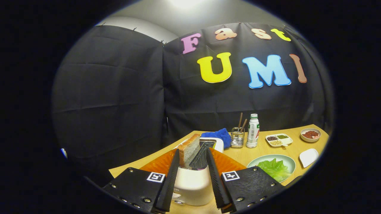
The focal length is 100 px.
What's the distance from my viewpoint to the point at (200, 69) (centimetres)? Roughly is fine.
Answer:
approx. 78 centimetres
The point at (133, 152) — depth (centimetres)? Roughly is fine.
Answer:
approx. 64 centimetres
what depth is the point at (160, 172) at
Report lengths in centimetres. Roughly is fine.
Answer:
approx. 7 centimetres
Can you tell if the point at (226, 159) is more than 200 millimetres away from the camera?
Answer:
no
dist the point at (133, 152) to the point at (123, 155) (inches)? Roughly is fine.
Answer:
approx. 4 inches
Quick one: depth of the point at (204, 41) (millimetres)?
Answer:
approx. 731 millimetres
